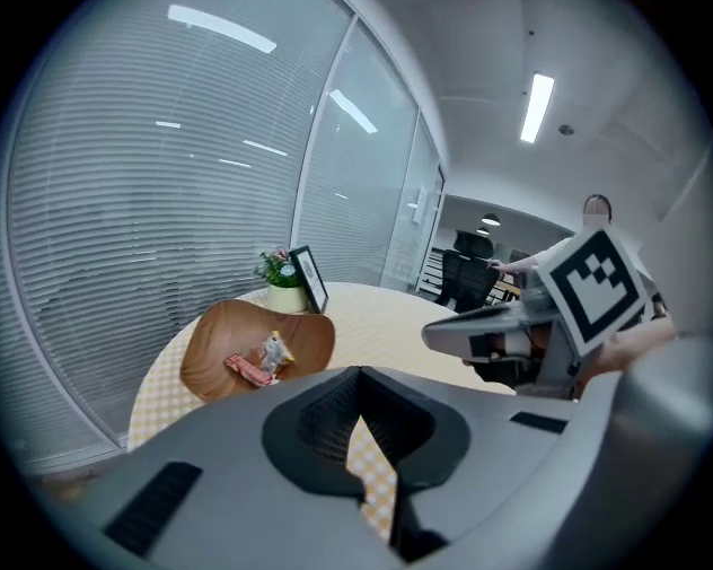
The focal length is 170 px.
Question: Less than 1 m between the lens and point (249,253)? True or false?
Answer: True.

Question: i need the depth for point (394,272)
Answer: 197.3 cm.

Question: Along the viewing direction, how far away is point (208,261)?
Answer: 48.7 cm.

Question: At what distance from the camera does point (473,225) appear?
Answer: 305.7 cm.

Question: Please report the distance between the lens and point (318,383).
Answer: 8.1 cm.

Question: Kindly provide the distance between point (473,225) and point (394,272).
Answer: 253.1 cm.

